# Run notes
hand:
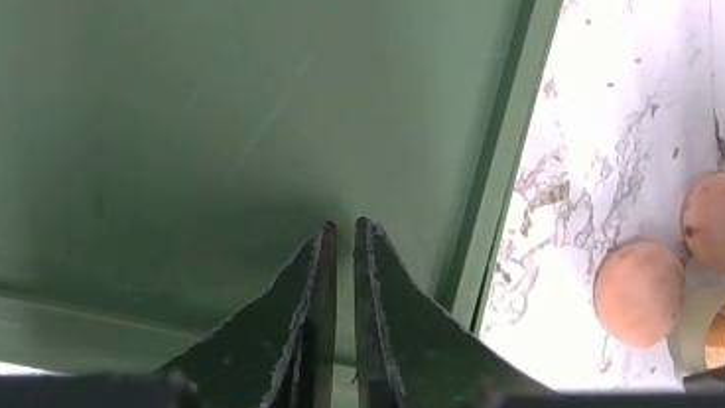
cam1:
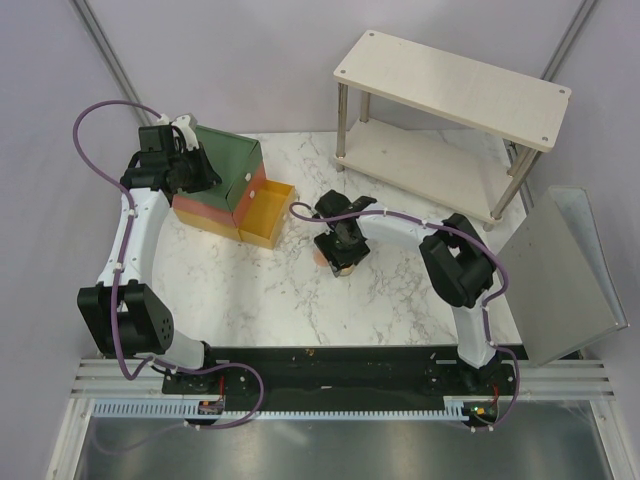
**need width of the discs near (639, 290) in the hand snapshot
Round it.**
0.05 m wide.

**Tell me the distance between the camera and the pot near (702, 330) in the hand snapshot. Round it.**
About 0.45 m from the camera.

